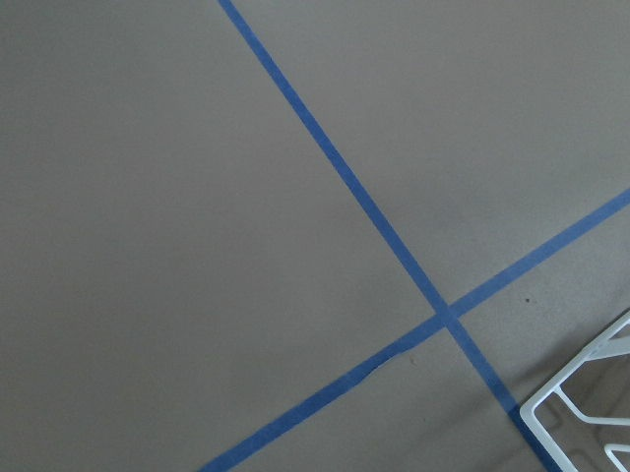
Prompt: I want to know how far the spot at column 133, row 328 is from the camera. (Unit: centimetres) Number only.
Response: 28.0

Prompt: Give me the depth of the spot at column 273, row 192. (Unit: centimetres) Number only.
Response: 32.5

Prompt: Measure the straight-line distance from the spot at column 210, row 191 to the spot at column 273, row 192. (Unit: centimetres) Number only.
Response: 4.4

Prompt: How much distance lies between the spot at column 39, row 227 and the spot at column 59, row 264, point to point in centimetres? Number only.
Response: 3.0

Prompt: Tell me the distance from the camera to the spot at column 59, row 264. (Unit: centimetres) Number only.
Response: 29.0

